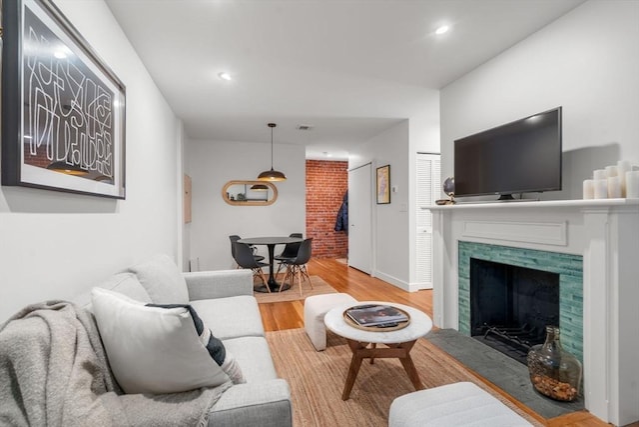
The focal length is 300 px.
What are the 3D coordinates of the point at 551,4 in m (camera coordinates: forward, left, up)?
(2.01, -1.53, 1.38)

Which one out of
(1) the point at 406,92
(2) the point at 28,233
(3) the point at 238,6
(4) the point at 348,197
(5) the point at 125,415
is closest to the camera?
(5) the point at 125,415

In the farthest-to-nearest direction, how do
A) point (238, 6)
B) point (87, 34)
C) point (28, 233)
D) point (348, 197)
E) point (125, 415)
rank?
point (348, 197), point (238, 6), point (87, 34), point (28, 233), point (125, 415)

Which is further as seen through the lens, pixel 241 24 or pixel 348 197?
pixel 348 197

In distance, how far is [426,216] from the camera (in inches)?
178

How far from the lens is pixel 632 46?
1.77 m

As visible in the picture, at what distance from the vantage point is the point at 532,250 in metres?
2.22

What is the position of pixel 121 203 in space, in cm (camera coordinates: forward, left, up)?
(214, 140, 7)

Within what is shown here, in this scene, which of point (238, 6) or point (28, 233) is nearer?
point (28, 233)

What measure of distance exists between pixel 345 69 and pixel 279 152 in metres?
3.17

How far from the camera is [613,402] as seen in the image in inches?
66.2

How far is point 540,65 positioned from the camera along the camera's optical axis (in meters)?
2.29

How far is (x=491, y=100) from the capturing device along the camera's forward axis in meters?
2.71

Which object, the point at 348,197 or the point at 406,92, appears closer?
the point at 406,92

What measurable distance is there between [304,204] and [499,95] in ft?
13.0

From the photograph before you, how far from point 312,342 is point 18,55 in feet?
8.30

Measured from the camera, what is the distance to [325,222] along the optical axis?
7.73 meters

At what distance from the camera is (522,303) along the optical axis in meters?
2.65

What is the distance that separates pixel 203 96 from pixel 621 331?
405cm

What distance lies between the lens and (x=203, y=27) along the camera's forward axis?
2209 mm

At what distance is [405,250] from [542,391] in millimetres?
2587

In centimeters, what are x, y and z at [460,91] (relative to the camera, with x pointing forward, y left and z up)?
(305, -141, 122)

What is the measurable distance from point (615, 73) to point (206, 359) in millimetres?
2682
